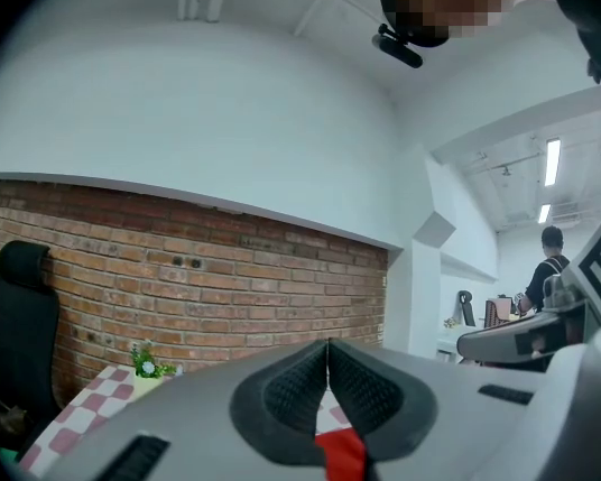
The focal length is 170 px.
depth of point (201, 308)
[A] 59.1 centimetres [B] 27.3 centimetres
A
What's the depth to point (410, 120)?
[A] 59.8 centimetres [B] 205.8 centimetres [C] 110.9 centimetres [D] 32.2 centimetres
C
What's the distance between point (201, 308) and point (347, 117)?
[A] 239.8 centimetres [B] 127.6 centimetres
B
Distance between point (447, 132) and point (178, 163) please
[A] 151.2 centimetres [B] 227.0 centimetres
A
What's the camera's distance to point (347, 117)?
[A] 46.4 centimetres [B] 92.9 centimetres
B
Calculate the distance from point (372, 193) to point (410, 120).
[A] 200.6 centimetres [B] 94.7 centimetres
B
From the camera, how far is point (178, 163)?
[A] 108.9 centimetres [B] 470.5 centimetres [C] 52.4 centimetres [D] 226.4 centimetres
C
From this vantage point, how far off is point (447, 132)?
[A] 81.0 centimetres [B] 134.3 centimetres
A
